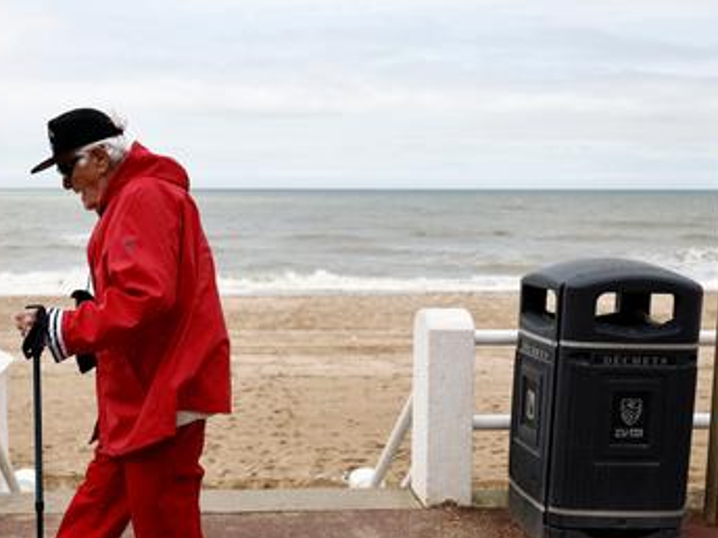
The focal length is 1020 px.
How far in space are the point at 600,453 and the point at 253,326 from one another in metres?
16.7

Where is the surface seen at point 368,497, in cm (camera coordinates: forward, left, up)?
(534, -5, -120)

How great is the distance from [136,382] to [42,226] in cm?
5733

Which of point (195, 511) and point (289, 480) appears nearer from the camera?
point (195, 511)

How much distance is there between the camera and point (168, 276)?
3.20 meters

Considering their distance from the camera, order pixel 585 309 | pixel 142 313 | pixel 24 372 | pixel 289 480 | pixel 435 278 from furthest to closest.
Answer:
1. pixel 435 278
2. pixel 24 372
3. pixel 289 480
4. pixel 585 309
5. pixel 142 313

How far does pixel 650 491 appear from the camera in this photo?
4706mm

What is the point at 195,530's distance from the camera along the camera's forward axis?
348 cm

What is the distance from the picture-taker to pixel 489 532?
493 cm

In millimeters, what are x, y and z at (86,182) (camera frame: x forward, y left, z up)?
(3438, 935, 300)

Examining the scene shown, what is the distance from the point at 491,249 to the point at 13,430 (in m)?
37.9

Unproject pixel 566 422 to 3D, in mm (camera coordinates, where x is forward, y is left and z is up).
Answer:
(4616, -910, -682)

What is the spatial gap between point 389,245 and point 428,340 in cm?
4402

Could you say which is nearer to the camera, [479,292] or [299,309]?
[299,309]

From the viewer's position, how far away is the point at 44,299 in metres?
24.8

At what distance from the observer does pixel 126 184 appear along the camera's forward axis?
11.1ft

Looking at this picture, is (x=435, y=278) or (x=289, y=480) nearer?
(x=289, y=480)

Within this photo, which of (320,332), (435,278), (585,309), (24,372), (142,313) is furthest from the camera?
(435,278)

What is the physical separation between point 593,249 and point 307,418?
131ft

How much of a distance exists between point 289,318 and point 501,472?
39.0 feet

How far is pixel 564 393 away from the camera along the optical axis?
4.60 m

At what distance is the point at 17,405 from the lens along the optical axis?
13.7 m

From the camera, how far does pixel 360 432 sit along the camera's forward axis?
12693 millimetres
